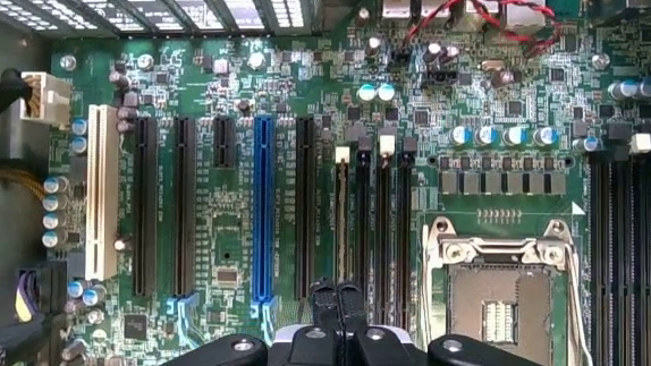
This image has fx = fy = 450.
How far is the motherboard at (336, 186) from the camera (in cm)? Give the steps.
True size ≈ 26.9 cm
Opposite edges: (51, 192), (590, 182)
Size in the image = √((590 − 51)² + (192 − 182)²) = 539 px
Distance from the camera = focal length × true size ÷ size in the image = 450 × 26.9 ÷ 539 = 22.5 cm
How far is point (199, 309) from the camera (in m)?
0.227
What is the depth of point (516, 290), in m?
0.215
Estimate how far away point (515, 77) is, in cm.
21.9
